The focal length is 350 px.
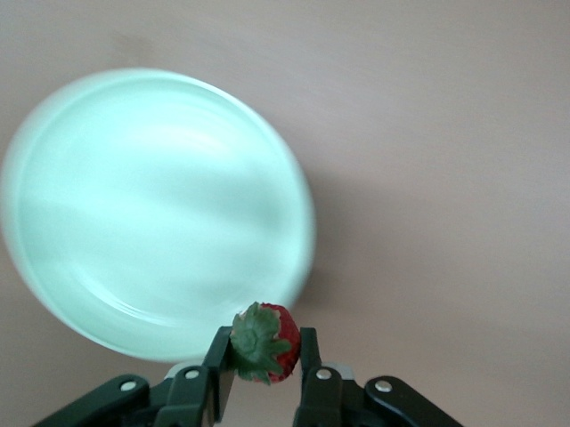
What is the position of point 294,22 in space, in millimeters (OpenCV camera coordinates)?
(4, -127, 223)

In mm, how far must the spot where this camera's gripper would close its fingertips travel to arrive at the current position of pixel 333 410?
77

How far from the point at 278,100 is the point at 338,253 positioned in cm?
11.8

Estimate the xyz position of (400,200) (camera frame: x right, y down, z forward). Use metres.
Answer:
(0.082, -0.012, 0.252)

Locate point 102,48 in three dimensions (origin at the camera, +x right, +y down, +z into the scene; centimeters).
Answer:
(-12.1, -11.1, 22.4)

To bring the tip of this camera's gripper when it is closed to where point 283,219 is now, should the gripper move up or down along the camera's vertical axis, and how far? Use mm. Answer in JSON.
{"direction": "up", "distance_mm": 61}

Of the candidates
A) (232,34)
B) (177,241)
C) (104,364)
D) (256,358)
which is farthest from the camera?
(104,364)

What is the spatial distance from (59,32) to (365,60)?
0.656 ft

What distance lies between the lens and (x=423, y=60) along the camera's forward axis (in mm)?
230

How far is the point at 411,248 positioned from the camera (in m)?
0.260

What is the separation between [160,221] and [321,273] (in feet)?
0.405

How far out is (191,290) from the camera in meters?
0.255

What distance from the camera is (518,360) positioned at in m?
0.285

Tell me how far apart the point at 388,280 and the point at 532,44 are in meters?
0.189

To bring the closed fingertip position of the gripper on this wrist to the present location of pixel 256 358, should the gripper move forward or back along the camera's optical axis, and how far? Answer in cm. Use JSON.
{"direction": "back", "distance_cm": 2.8}

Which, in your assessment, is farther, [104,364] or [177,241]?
[104,364]

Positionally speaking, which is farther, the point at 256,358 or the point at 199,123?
the point at 199,123

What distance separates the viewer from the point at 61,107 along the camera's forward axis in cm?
20.9

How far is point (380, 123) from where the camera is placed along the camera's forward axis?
0.239 m

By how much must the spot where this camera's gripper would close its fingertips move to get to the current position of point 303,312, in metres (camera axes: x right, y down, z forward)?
(0.022, 0.013, 0.106)

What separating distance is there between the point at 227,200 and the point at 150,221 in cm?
5.7

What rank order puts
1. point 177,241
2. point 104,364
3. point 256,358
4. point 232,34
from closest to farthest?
point 256,358 → point 232,34 → point 177,241 → point 104,364

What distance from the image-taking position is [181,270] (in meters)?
0.252

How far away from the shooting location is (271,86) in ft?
0.759

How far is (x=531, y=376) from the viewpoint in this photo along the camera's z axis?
0.949ft

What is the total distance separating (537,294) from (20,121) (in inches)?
15.88
